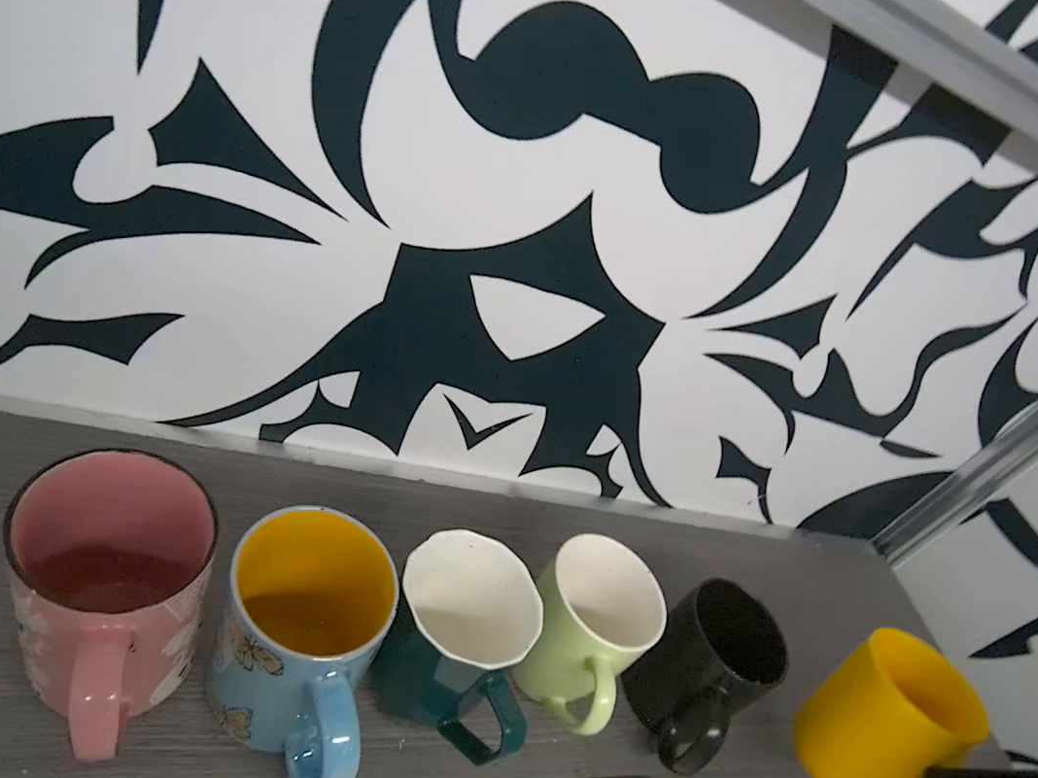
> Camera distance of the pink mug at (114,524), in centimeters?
about 33.9 centimeters
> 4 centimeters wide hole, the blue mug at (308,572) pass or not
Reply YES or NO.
NO
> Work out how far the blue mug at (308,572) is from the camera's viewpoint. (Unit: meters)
about 0.379 meters
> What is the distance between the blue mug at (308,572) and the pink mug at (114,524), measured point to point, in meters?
about 0.103 meters
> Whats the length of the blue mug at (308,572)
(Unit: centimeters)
about 12.9 centimeters
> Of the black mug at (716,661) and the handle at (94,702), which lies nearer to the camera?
the handle
